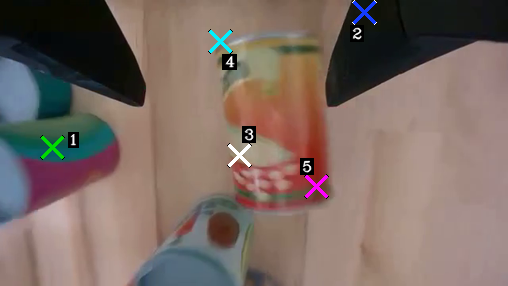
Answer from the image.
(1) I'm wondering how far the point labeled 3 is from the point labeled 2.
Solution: 9.7 cm
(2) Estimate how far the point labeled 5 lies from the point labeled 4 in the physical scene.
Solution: 13.0 cm
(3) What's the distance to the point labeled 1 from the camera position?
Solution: 16.8 cm
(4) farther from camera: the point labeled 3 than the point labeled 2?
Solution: yes
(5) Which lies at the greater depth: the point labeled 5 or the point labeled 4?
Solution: the point labeled 4
